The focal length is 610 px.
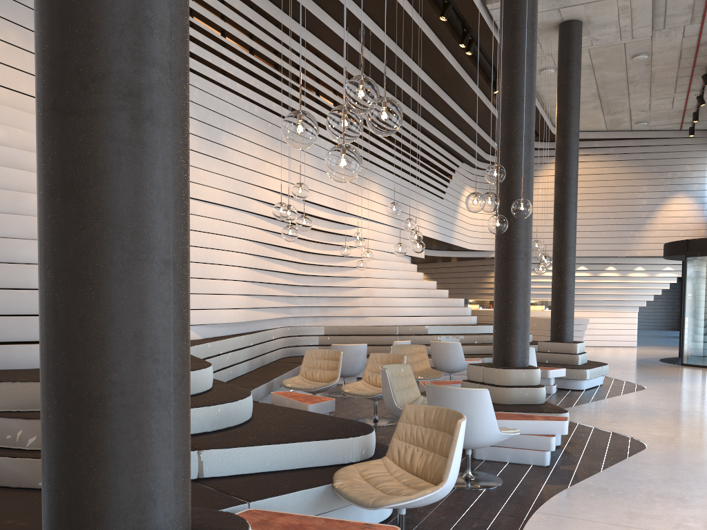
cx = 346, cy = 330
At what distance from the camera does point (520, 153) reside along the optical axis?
6165 mm

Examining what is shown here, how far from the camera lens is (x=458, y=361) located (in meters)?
9.31

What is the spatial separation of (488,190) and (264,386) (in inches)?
503

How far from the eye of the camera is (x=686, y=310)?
1337 centimetres

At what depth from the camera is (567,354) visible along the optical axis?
32.8ft

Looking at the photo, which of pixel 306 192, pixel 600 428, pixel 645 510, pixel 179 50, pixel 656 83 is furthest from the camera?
pixel 656 83

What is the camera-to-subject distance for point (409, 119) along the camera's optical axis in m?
12.9

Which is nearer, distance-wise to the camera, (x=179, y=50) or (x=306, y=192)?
(x=179, y=50)

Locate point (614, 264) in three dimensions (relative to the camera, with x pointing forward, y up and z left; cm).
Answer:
(1820, 198, -801)

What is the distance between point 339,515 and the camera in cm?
353

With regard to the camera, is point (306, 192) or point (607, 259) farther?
point (607, 259)

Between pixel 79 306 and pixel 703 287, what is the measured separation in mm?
14243

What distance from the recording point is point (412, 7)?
9.43 m

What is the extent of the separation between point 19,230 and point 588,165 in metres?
16.5

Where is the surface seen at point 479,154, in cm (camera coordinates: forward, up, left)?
(1676, 485, -366)

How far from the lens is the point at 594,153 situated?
680 inches

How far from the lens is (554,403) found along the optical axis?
329 inches

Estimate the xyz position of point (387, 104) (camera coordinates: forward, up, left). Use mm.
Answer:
(2672, 994, -181)

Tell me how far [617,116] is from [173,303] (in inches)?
662

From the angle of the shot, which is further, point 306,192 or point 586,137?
point 586,137

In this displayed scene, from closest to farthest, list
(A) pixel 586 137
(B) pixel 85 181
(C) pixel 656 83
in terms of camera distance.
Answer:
1. (B) pixel 85 181
2. (C) pixel 656 83
3. (A) pixel 586 137

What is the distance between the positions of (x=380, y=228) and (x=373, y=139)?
1645mm

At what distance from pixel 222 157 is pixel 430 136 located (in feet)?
26.7
